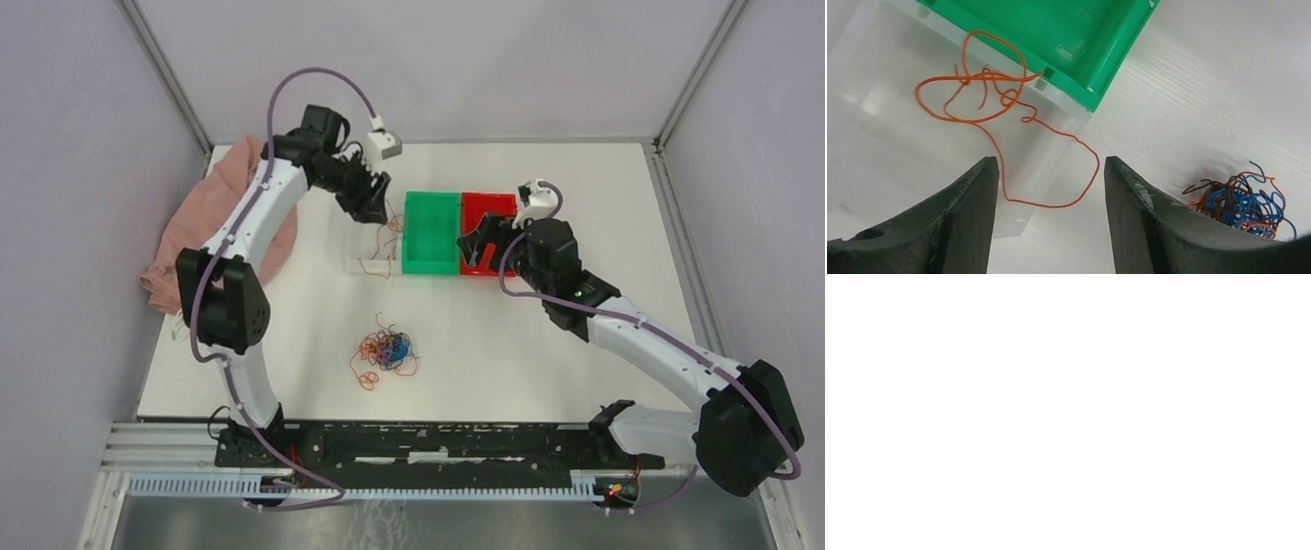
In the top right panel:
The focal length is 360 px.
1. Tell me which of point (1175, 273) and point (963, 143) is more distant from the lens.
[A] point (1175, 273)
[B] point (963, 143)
[B] point (963, 143)
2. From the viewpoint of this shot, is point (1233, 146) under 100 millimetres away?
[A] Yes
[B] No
[B] No
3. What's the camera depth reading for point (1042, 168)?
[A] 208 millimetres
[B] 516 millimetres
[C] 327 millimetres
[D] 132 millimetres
[C] 327 millimetres
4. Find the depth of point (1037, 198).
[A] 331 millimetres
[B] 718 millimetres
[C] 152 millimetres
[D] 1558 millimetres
[A] 331 millimetres
